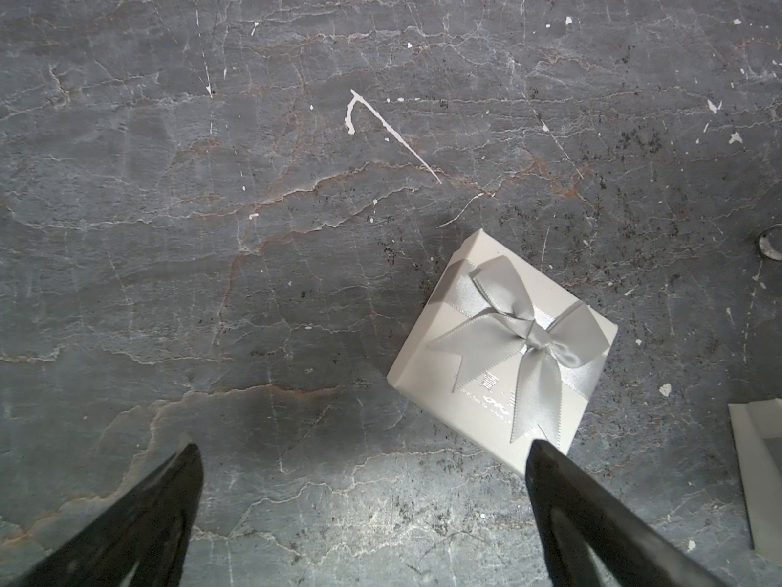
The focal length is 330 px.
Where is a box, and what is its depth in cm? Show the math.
Location: (475, 408)
Endpoints: (457, 431), (556, 283)
Span in pixels = √((556 − 457)² + (431 − 283)²) = 178 px
Real span ≈ 7.3 cm
Depth = focal length × real span / span in pixels = 330 × 7.3 / 178 = 13.5 cm
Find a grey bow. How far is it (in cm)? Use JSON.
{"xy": [485, 292], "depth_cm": 13.7}
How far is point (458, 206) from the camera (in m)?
0.182
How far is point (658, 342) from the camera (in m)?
0.185
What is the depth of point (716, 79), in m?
0.226
